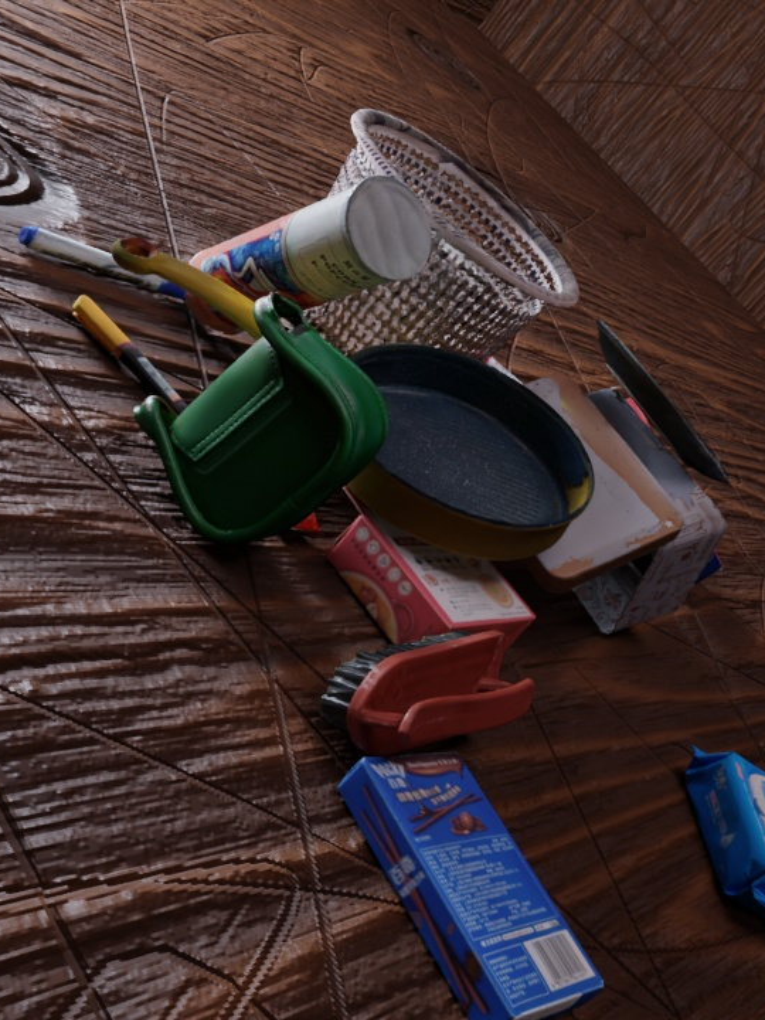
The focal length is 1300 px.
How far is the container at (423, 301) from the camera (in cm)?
120.8
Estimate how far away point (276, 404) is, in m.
0.753
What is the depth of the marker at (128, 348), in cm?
86.7
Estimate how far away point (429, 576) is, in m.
0.873
